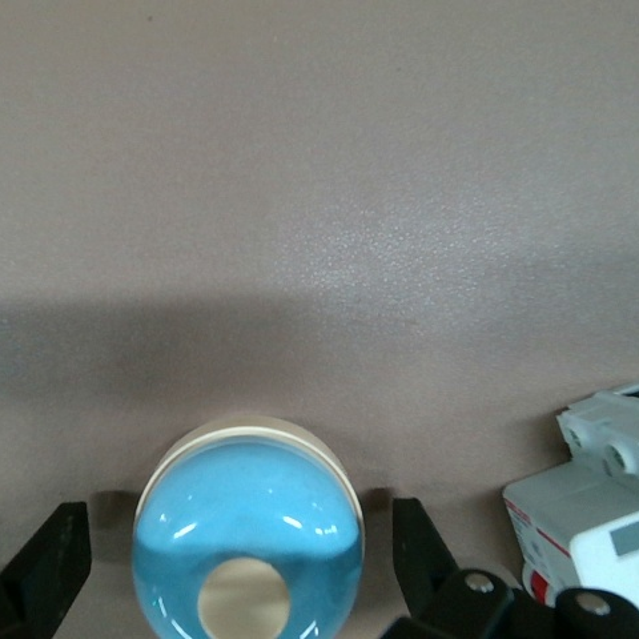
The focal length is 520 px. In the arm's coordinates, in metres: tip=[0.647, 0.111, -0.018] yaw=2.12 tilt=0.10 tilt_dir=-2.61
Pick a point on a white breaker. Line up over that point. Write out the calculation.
White breaker: pixel (618, 526)
Spot straight below the gripper: (240, 509)
Gap right in the picture ≈ 0.089 m
Gap up in the picture ≈ 0.012 m (as if seen from straight overhead; perspective puts the point's pixel below the landing spot)
Picture right, in the arm's axes = (cos(yaw), sin(yaw)) = (cos(2.12), sin(2.12)) = (-0.522, 0.853)
Picture up, in the arm's axes = (-sin(yaw), cos(yaw)) = (-0.853, -0.522)
Move = gap right × picture right + gap up × picture up = 0.089 × (-0.522, 0.853) + 0.012 × (-0.853, -0.522) = (-0.057, 0.070) m
Goal = tip + move = (0.647, 0.111) + (-0.057, 0.070) = (0.590, 0.181) m
Distance to move = √((-0.057)² + 0.070²) = 0.090 m
Lined up to begin with (within 0.02 m)? 0.090 ≥ 0.02, so no
